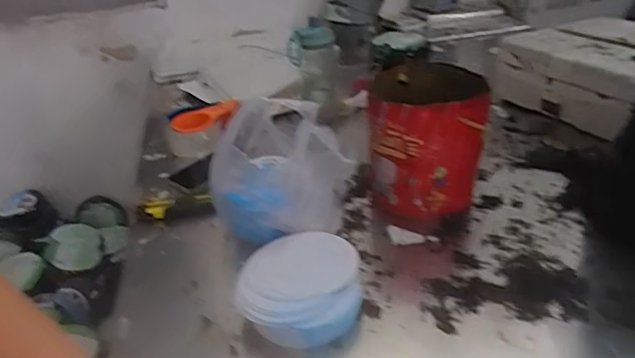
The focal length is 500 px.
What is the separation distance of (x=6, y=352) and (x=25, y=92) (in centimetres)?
140.7

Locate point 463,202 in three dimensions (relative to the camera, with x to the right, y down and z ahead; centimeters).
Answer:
(21.1, 3.4, 71.3)

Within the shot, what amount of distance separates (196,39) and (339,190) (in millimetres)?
978

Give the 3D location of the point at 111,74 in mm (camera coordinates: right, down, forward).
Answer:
(-620, -316, 1494)

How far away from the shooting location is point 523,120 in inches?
37.97

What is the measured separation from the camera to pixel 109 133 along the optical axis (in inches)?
61.16

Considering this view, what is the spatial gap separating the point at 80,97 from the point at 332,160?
3.953 ft

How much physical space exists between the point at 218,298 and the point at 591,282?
0.46 m

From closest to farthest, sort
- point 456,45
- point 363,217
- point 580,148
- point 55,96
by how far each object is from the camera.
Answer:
point 363,217 → point 580,148 → point 456,45 → point 55,96

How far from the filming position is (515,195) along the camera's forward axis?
76.2 centimetres

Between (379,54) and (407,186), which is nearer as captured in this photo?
(407,186)

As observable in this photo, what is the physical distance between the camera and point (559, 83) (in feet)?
3.05

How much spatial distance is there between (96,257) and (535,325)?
129.7cm

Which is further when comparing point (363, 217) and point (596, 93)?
point (596, 93)

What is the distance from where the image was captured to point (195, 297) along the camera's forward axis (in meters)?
0.63

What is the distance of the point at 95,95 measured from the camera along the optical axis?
1522 mm

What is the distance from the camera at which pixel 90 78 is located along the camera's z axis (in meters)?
1.51

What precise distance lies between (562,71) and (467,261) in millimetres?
467

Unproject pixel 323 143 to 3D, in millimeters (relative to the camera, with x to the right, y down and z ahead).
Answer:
(7, -44, 612)

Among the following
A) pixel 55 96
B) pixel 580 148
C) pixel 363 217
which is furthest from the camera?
pixel 55 96

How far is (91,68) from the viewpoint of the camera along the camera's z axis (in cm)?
150.4

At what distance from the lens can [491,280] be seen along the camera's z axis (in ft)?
2.05
